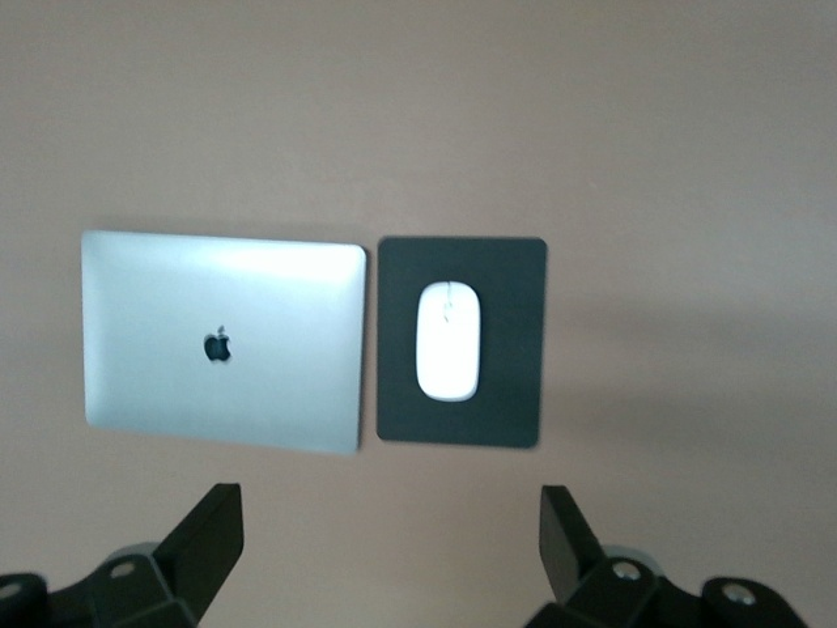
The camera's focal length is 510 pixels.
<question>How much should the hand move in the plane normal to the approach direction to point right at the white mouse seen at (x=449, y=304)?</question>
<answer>3.5 cm right; 4.8 cm up.</answer>
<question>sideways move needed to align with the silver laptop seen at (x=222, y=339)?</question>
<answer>19.6 cm left.</answer>
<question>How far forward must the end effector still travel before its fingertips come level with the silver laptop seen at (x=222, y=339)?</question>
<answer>35.7 cm.</answer>
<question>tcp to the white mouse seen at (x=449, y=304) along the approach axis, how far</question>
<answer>32.9 cm.</answer>
